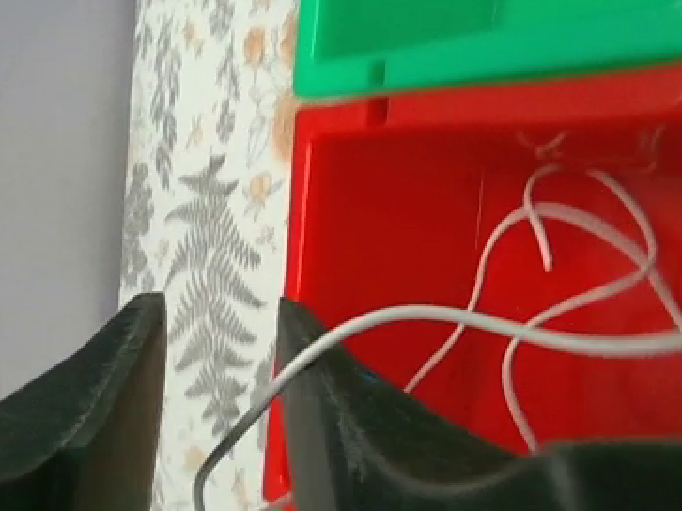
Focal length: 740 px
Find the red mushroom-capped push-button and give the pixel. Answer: I can't tell, because I don't see any red mushroom-capped push-button.
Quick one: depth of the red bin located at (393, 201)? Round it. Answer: 23 centimetres
